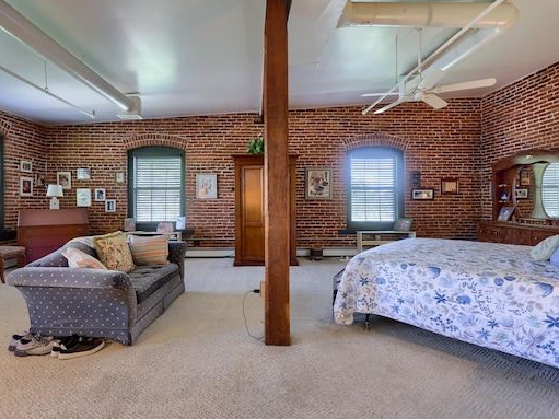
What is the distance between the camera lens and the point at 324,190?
6305 millimetres

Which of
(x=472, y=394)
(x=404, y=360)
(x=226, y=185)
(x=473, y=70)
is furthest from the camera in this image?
(x=226, y=185)

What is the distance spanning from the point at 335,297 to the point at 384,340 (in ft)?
1.92

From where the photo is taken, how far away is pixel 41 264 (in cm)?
249

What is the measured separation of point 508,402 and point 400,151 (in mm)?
5219

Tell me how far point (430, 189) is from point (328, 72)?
3.39 m

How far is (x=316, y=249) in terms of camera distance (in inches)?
242

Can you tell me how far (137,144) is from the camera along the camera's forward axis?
6.14 meters

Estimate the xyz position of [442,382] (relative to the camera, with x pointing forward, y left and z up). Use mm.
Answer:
(2080, -1071, -1144)

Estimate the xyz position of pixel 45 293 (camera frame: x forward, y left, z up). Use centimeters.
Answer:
(234, 192, -69)

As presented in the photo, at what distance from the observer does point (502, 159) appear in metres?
5.47

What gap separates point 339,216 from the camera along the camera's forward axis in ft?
20.9

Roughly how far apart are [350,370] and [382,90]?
4911mm

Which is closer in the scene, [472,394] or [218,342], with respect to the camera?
[472,394]

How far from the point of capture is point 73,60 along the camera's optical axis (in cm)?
322

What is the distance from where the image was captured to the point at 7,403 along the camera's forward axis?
1.69 m

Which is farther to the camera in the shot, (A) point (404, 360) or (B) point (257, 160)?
(B) point (257, 160)

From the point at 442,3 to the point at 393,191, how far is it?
3920mm

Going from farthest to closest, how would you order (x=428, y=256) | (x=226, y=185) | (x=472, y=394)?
1. (x=226, y=185)
2. (x=428, y=256)
3. (x=472, y=394)

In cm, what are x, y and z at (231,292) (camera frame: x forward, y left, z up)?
(392, 64, -109)

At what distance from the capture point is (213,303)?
11.5ft

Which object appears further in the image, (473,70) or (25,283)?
(473,70)

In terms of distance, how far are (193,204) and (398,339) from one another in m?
4.73
